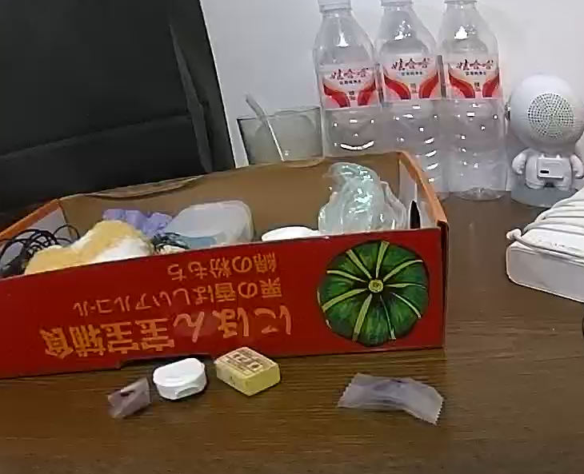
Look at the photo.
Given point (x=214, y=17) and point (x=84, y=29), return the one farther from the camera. Point (x=214, y=17)
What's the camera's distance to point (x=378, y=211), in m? About 0.445 m
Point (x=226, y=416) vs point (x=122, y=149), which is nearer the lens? Point (x=226, y=416)
